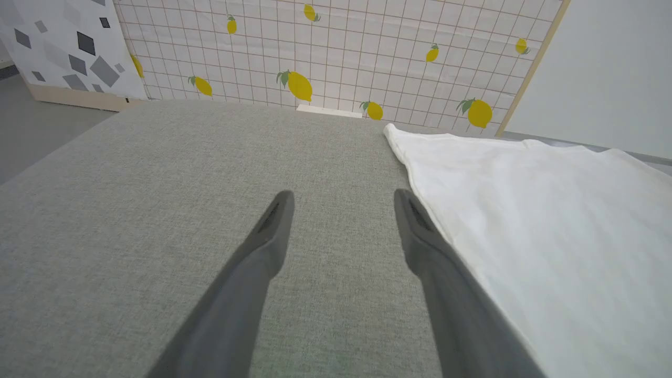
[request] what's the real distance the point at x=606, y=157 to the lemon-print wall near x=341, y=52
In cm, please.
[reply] 66.5 centimetres.
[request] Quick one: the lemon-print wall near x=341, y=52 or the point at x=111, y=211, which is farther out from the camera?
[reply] The lemon-print wall near x=341, y=52.
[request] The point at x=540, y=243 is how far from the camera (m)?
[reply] 0.204 metres.
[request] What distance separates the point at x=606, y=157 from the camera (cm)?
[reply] 35.6 centimetres.
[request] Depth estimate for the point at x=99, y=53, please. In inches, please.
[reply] 34.1 inches.
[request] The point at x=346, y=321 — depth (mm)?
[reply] 154 millimetres.
